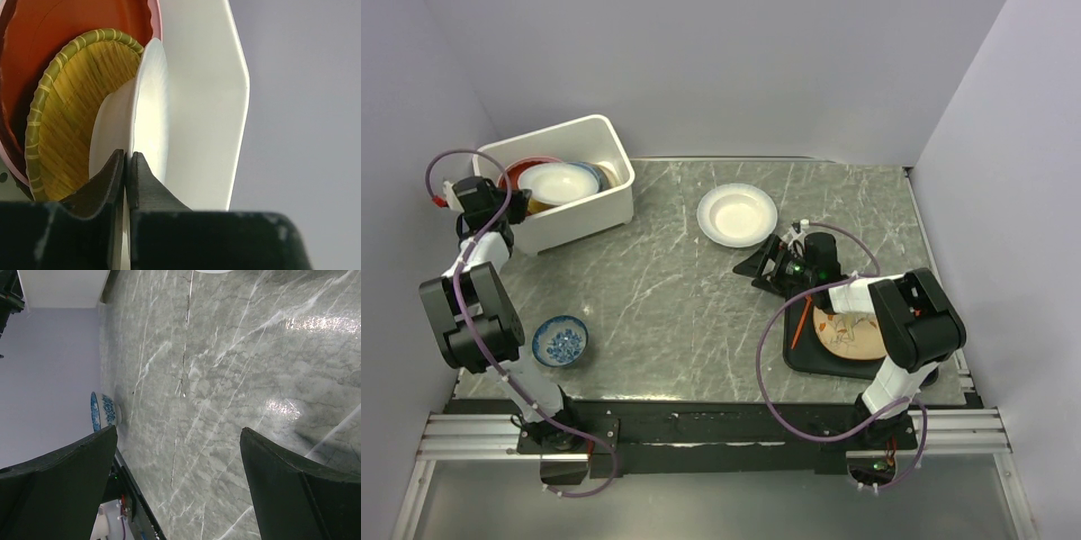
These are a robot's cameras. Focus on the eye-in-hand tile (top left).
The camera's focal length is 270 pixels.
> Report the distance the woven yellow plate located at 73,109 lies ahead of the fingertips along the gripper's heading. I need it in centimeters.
~5.0 centimeters
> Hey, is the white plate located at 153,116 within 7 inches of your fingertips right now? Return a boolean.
true
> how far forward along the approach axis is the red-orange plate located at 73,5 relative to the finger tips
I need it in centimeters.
~9.9 centimeters
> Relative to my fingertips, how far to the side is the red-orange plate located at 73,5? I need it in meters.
left 0.042 meters
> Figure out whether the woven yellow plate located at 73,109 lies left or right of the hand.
left
